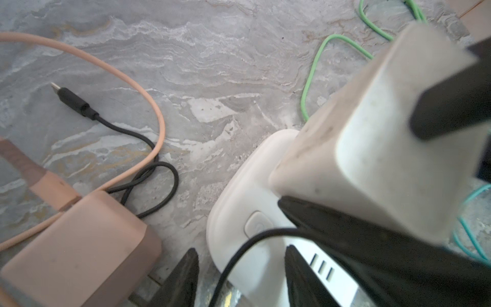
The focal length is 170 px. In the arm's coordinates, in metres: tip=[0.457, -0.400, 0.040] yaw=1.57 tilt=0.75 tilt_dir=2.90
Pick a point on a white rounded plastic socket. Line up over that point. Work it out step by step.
White rounded plastic socket: at (246, 211)
Going straight down, the gripper lands at: (239, 256)
Error right in the image: about 0.004 m
Error up in the image: about 0.022 m
Image right, in the arm's axes = (cos(yaw), sin(yaw)) = (cos(1.57), sin(1.57)) = (0.001, 1.000)
Image up, in the arm's axes = (-sin(yaw), cos(yaw)) = (-1.000, 0.001)
Move = error right * image right + error up * image up = 0.004 * (0.001, 1.000) + 0.022 * (-1.000, 0.001) = (-0.022, 0.004) m
New position = tip + move = (0.457, -0.400) + (-0.022, 0.004) = (0.435, -0.396) m
Length of the move = sqrt((-0.022)^2 + 0.004^2) = 0.022 m
Lined up before the move (within 0.02 m)? 0.022 >= 0.02, so no
